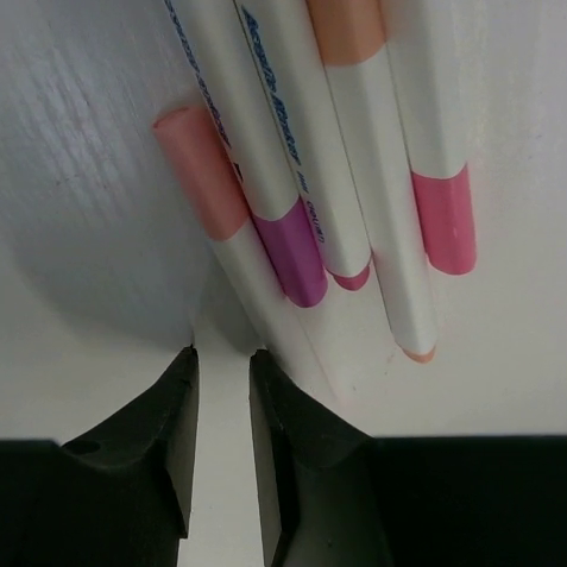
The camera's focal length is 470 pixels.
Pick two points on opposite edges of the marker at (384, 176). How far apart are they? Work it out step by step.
Real span ≈ 1.2 cm
Endpoints: (355, 184), (408, 170)
Span in pixels = sqrt((408 - 355)^2 + (184 - 170)^2) = 55 px
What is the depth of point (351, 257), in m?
0.121
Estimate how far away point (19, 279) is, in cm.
13.4
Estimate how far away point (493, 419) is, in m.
0.173
